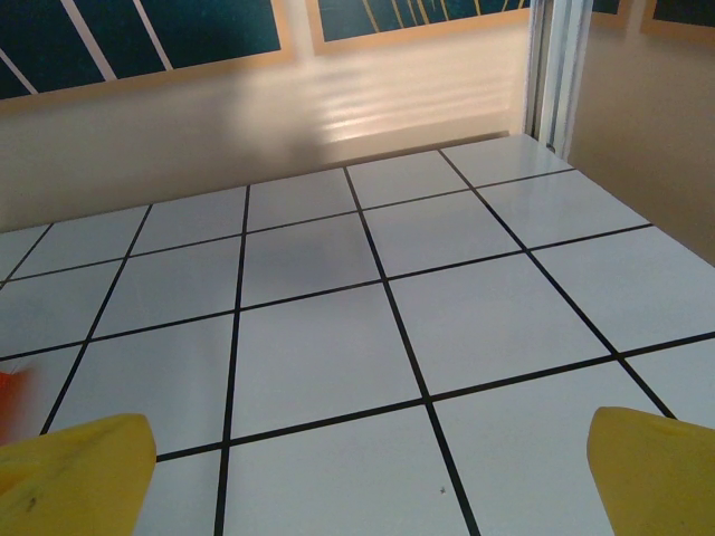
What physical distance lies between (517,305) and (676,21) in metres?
0.26

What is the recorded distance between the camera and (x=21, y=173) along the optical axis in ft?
1.45

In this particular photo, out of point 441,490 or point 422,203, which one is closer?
point 441,490

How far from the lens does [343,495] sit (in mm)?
185

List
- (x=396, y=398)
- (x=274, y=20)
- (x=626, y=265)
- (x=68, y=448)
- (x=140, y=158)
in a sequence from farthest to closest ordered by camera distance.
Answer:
1. (x=140, y=158)
2. (x=274, y=20)
3. (x=626, y=265)
4. (x=396, y=398)
5. (x=68, y=448)

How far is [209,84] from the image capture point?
428 mm

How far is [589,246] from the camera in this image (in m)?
0.30

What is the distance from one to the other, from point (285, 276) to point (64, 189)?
30.5 cm

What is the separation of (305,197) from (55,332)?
0.736 ft

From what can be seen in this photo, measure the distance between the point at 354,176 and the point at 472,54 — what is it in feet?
0.59

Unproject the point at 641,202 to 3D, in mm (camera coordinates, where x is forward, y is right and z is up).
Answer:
(377, 246, 60)

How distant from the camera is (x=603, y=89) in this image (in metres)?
0.41

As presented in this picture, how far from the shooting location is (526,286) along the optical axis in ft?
0.90

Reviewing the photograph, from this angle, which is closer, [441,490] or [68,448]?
[68,448]

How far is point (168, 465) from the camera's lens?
20.7 centimetres

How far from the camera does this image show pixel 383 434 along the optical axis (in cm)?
20.5

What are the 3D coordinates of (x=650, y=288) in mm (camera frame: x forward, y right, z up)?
(259, 174, -9)
